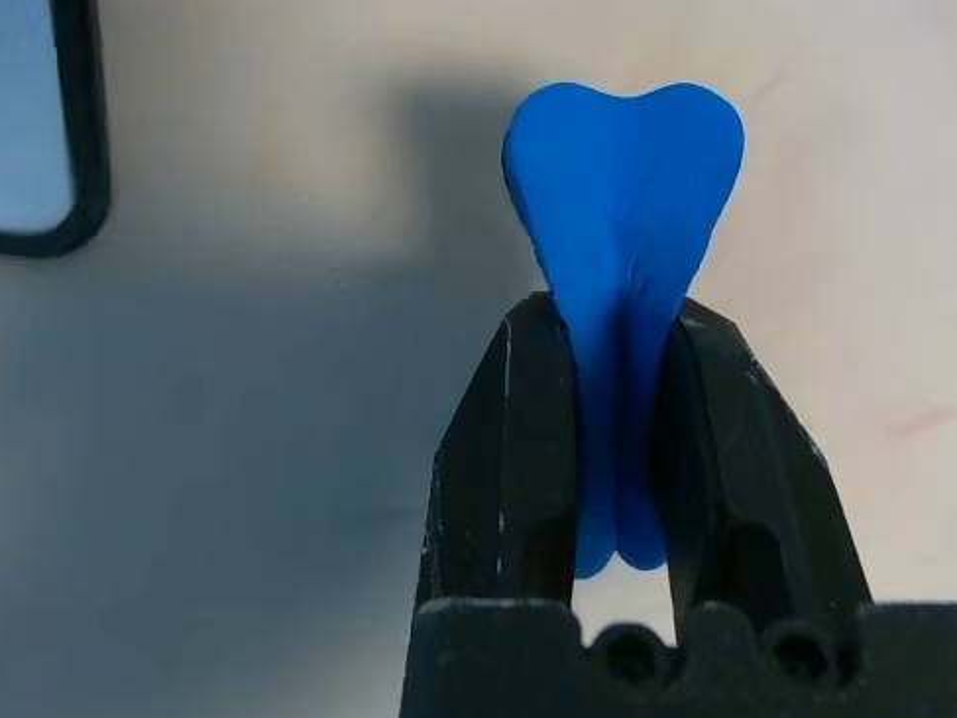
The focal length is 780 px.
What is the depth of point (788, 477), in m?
0.082
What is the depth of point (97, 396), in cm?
12.4
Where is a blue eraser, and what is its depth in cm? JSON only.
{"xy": [619, 179], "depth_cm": 10.2}
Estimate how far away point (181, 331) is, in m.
0.128
